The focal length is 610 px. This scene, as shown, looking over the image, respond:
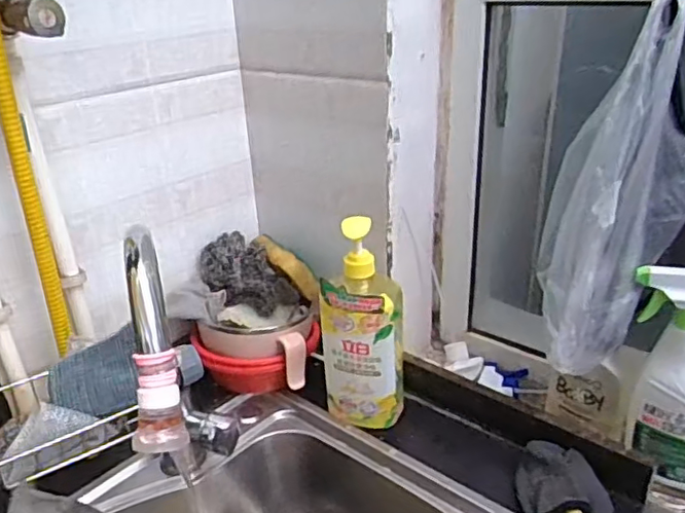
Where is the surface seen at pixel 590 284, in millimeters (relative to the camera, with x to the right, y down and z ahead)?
(249, 29, 619)

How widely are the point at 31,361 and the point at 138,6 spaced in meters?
0.43

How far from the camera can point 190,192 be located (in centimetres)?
84.7

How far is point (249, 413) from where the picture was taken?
31.89 inches

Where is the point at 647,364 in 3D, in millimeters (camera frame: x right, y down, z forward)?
(315, 113, 635)

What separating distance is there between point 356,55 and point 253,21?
0.17 metres

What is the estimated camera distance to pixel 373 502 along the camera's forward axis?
709 millimetres

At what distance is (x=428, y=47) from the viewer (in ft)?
2.42

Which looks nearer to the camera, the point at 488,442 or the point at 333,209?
the point at 488,442

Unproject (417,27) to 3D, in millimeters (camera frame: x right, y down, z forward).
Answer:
(83, -256, 708)

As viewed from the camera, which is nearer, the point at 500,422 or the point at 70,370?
the point at 70,370

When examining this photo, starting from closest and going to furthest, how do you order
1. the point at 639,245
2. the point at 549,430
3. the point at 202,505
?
1. the point at 639,245
2. the point at 549,430
3. the point at 202,505

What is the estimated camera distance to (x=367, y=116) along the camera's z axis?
74.1 cm

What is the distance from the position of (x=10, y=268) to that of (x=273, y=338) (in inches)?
12.29

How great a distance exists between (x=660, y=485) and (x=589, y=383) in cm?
13.4

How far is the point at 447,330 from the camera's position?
2.936 feet

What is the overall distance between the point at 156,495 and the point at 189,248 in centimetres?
33.4

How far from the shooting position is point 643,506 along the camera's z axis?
642mm

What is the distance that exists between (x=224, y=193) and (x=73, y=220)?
0.24 m

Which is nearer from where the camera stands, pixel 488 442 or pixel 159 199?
pixel 488 442

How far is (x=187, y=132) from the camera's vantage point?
0.81 metres

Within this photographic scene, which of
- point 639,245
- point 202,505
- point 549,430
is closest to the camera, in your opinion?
point 639,245

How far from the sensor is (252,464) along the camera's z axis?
2.537 ft
